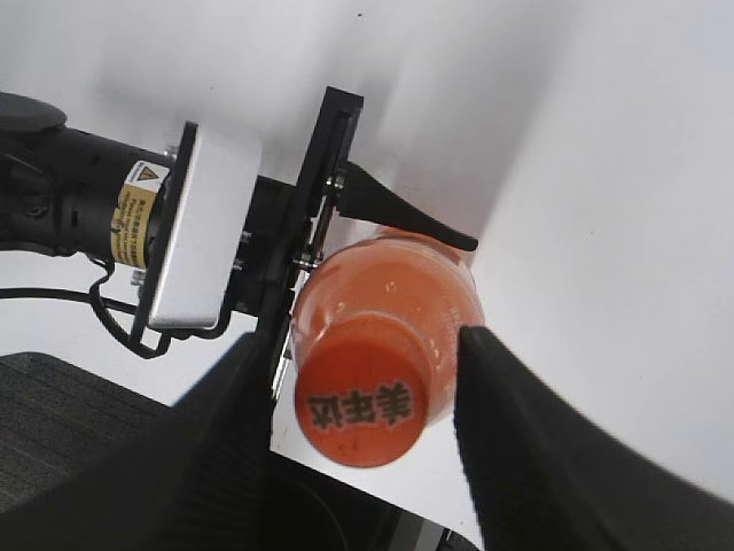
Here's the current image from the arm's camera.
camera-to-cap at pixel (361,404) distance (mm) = 117
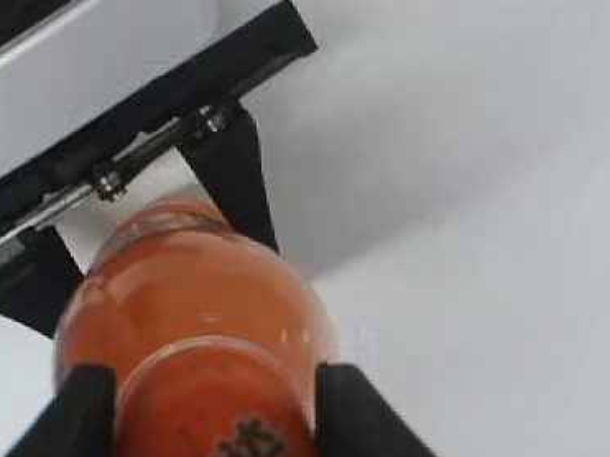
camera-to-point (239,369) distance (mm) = 111
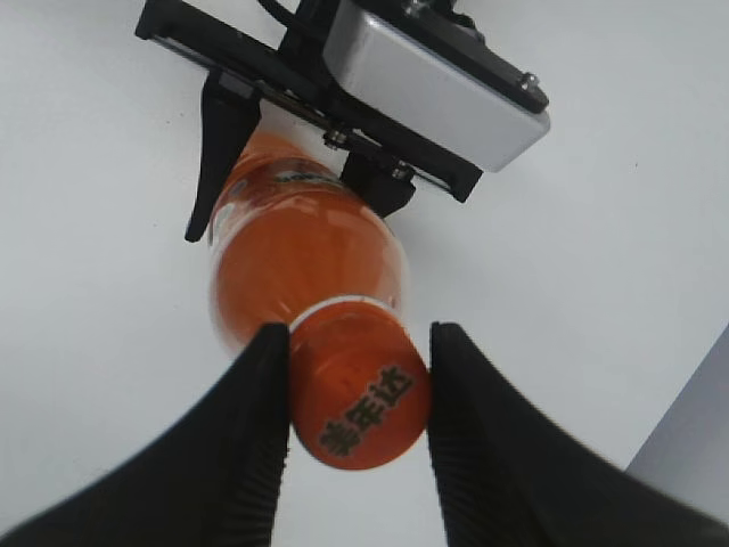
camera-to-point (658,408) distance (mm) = 469
